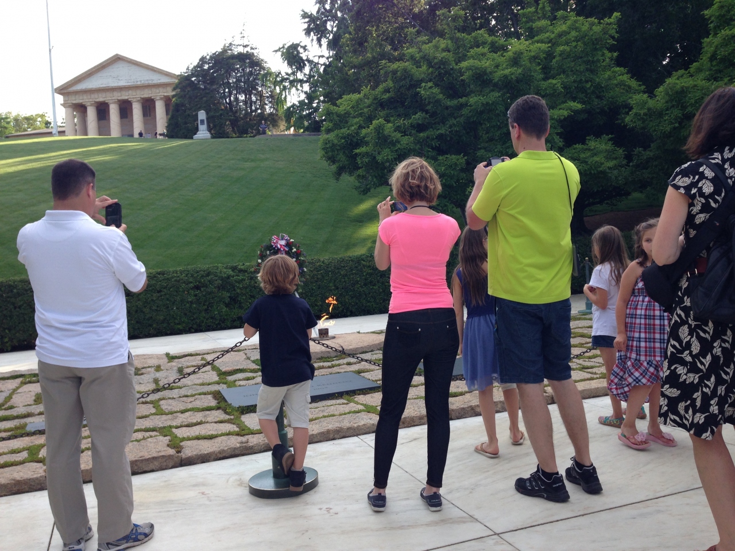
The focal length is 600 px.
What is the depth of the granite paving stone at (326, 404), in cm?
577.3
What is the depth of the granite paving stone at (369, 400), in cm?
585.9
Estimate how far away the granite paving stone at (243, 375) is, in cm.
707.0
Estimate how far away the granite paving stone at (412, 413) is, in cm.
503.5
